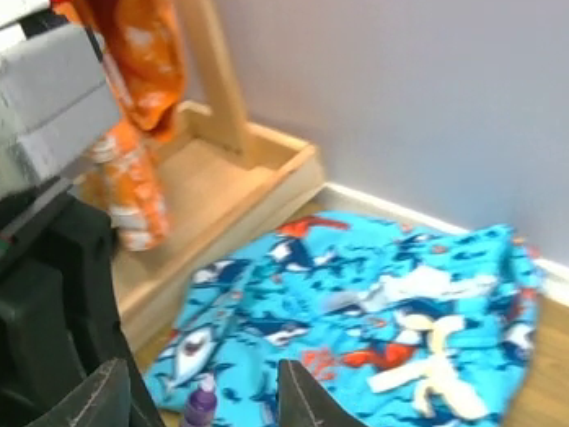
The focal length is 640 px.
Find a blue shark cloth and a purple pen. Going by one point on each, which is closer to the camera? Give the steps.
Blue shark cloth: at (410, 320), depth ≈ 52.0 cm
Purple pen: at (199, 409), depth ≈ 18.8 cm
Depths: 18.8 < 52.0
Closer to the camera: purple pen
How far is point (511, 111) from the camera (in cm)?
52.2
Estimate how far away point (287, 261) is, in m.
0.615
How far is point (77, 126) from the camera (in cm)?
13.4
